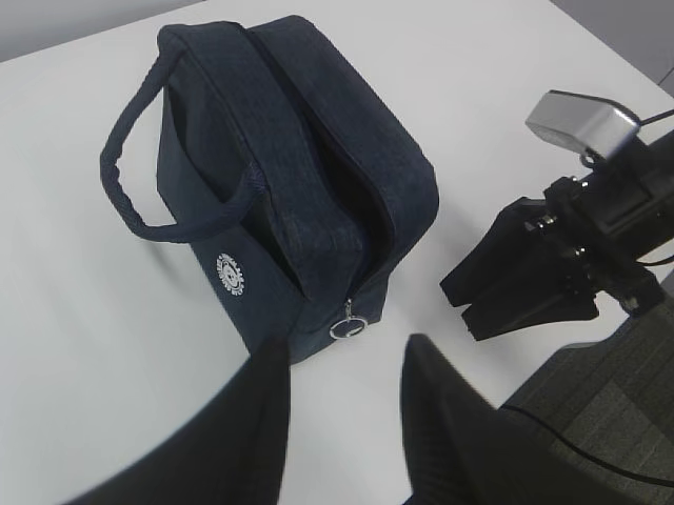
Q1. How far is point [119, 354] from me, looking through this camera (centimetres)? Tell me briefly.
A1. Approximately 41.7 cm.

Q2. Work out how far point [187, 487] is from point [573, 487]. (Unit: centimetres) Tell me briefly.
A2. Looks like 4.7 cm.

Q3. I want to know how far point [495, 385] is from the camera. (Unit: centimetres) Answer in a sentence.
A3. The camera is 46.6 cm from point [495, 385].

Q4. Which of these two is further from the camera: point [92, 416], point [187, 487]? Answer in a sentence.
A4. Point [92, 416] sits farther back.

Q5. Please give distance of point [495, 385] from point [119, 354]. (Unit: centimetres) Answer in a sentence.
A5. That's roughly 32.2 cm.

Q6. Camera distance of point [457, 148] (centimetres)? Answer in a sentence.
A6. The depth is 59.9 cm.

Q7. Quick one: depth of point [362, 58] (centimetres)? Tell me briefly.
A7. 64.5 cm from the camera.

